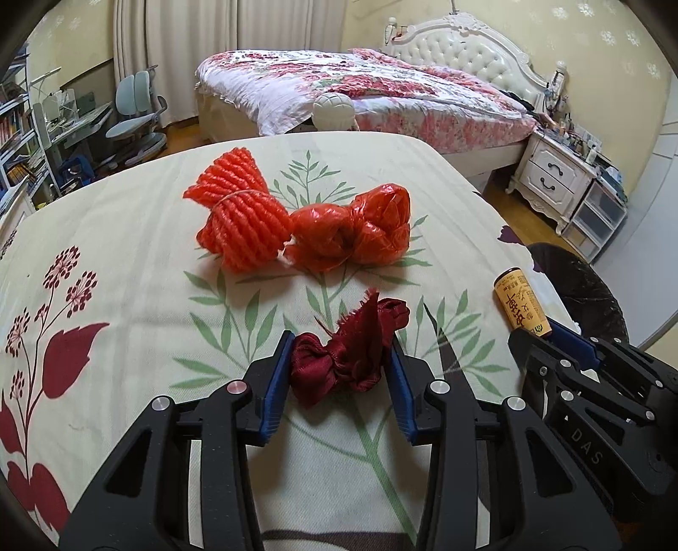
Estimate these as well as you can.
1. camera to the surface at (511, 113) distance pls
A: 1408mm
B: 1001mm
B
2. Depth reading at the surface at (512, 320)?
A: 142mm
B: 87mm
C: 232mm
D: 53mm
A
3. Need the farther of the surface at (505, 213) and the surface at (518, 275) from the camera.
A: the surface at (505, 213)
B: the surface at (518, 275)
A
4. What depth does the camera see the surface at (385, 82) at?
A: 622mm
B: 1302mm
A
